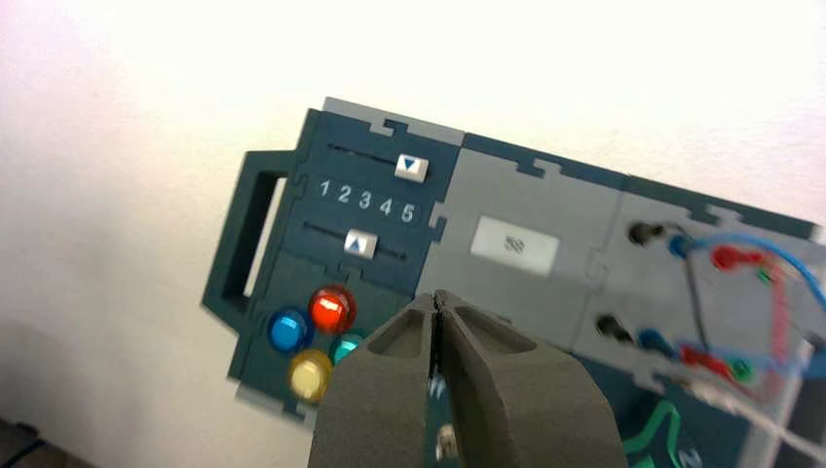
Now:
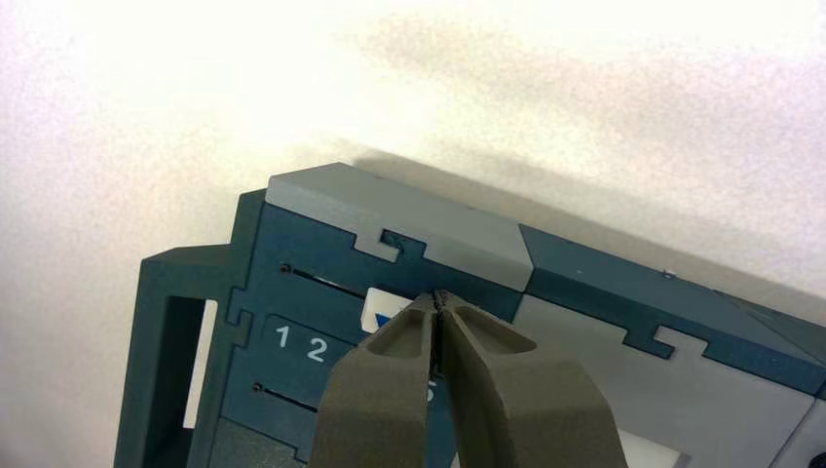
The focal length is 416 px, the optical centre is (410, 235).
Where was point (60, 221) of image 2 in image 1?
[167, 185]
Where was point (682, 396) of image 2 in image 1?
[552, 199]
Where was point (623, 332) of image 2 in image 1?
[516, 164]
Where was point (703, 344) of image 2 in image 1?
[559, 166]
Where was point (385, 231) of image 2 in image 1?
[386, 120]
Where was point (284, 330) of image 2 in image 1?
[327, 183]
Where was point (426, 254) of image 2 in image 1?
[408, 130]
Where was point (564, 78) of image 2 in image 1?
[496, 75]
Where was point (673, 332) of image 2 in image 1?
[542, 161]
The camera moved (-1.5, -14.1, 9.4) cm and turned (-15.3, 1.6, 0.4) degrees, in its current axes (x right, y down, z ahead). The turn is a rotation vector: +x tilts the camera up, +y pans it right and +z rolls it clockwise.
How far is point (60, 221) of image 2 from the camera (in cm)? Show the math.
Match in image 1: (167, 185)
Lens distortion: small
With the camera's turn undone = (167, 185) rotated by (15.3, -1.6, -0.4) degrees = (132, 66)
Parallax in y = 66 - 221 = -155 px
Pixels from centre = 66 - 235 = -169 px
Depth = (focal length × move down - pixels from centre × move ahead) / parallax = (416 × (-14.1) - (-169) × 9.4) / (-155) = (-5865.6 - (-1588.6)) / (-155) = -4277 / (-155) = 27.6 cm
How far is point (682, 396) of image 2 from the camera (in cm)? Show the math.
Match in image 1: (552, 199)
Lens distortion: small
With the camera's turn undone = (552, 199) rotated by (15.3, -1.6, -0.4) degrees = (547, 81)
Parallax in y = 81 - 396 = -315 px
Pixels from centre = 81 - 235 = -154 px
Depth = (focal length × move down - pixels from centre × move ahead) / parallax = (416 × (-14.1) - (-154) × 9.4) / (-315) = (-5865.6 - (-1447.6)) / (-315) = -4418 / (-315) = 14.0 cm
